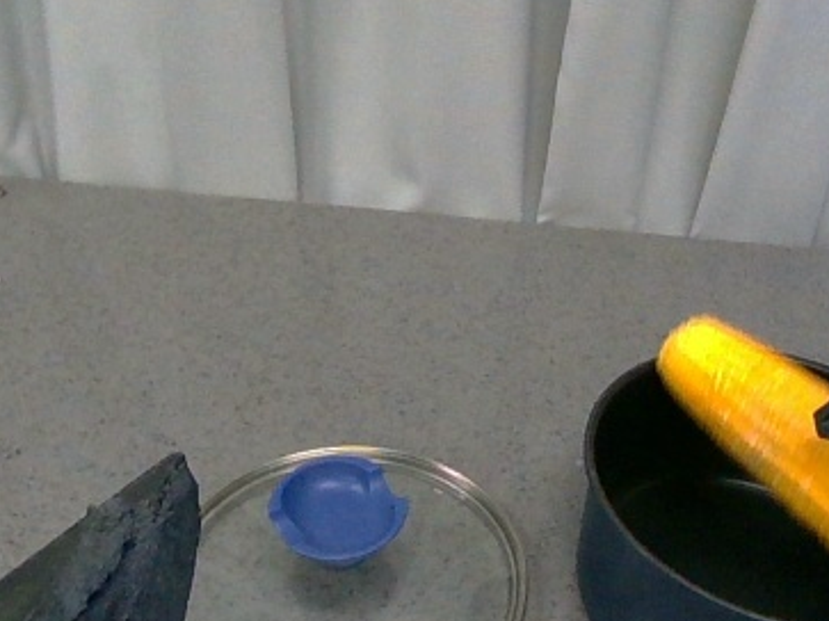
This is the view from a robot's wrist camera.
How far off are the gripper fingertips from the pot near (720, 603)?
25.0 cm
